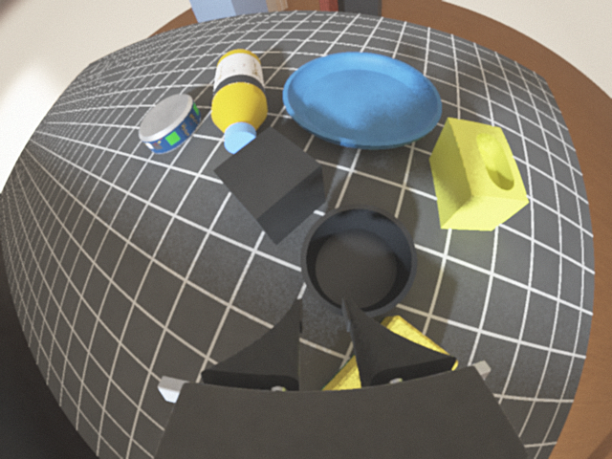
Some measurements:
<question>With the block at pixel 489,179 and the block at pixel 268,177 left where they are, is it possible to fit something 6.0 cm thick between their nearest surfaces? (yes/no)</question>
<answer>yes</answer>
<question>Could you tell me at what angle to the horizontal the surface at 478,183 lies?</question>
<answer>roughly 0 deg</answer>
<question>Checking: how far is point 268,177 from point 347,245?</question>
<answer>roughly 8.1 cm</answer>
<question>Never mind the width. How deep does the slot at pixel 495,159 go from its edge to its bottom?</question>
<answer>roughly 1.9 cm</answer>
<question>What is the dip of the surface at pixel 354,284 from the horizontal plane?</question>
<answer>roughly 0 deg</answer>
